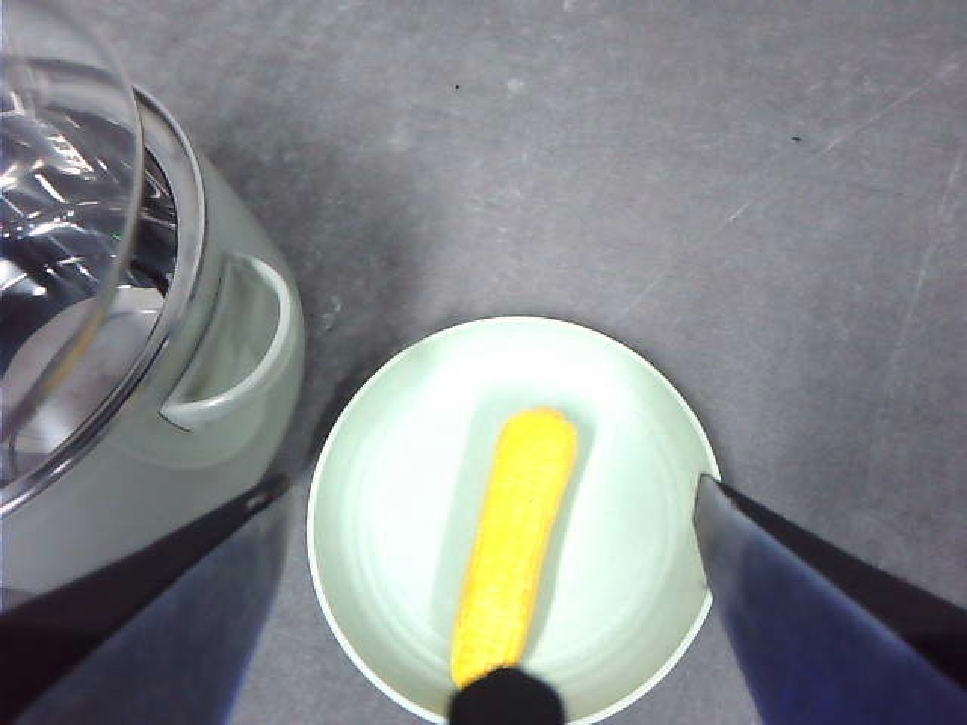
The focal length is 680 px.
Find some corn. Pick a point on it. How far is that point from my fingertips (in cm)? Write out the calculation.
Where the fingertips would meet: pixel (494, 491), depth ≈ 13.4 cm
Corn: pixel (535, 452), depth ≈ 32.2 cm
Ahead = object depth - fingertip depth = 32.2 - 13.4 = 18.8 cm
Right of the fingertips ≈ 1.9 cm
Down from the fingertips ≈ 1.8 cm
Straight-line distance = sqrt(ahead^2 + right^2 + down^2) = sqrt(18.8^2 + 1.9^2 + 1.8^2) = 19.0 cm
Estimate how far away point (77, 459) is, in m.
0.24
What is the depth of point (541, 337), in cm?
36.9
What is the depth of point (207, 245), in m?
0.27
